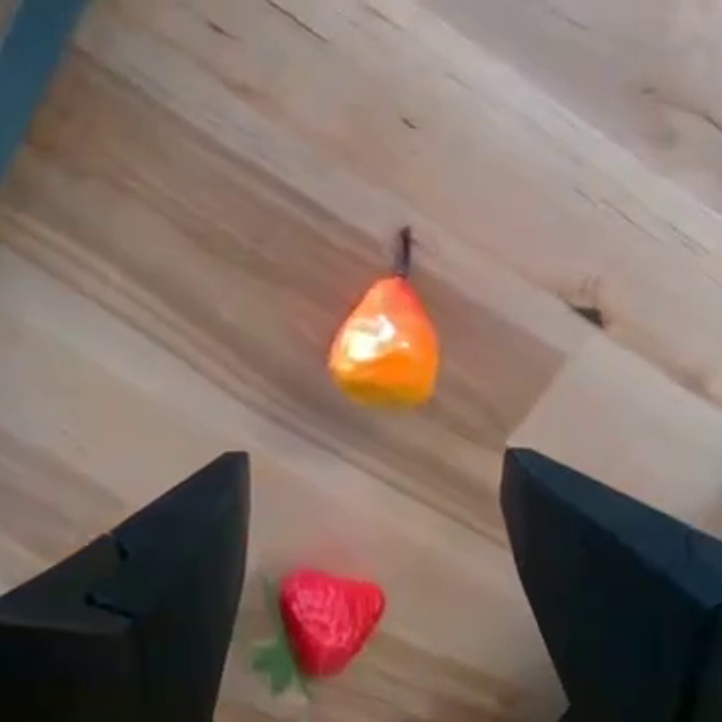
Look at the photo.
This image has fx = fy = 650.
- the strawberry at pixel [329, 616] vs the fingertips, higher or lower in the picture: Lower.
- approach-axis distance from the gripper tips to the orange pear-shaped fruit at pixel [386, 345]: 0.070 meters.
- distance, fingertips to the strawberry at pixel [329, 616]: 0.110 meters.
